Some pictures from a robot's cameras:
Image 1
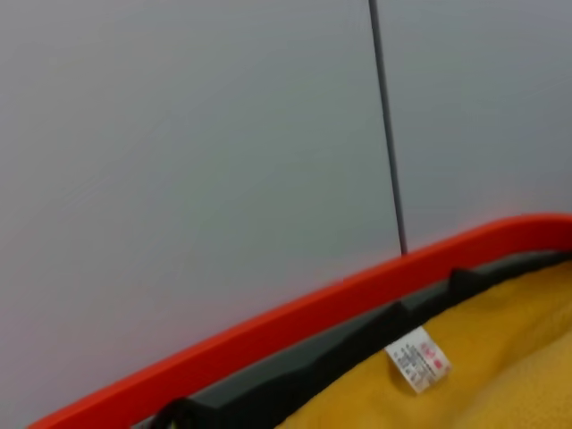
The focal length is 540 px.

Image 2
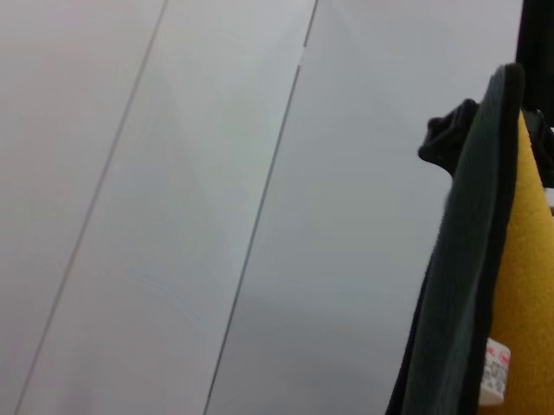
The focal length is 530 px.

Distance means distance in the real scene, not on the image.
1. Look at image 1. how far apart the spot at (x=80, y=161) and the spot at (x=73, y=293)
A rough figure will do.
Approx. 6 cm
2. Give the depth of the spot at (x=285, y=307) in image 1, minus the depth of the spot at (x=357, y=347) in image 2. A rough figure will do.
-51 cm
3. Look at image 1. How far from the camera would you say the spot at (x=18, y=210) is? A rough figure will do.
Approx. 23 cm
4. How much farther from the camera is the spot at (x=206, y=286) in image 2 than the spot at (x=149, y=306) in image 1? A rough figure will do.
52 cm
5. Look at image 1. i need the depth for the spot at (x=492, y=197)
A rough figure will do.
Approx. 34 cm
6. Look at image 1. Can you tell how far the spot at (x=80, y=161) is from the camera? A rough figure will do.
Approx. 23 cm
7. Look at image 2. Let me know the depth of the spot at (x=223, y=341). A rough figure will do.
Approx. 84 cm
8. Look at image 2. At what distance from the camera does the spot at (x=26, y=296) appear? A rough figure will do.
Approx. 49 cm
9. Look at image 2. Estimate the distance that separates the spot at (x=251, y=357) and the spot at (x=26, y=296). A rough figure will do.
Approx. 42 cm
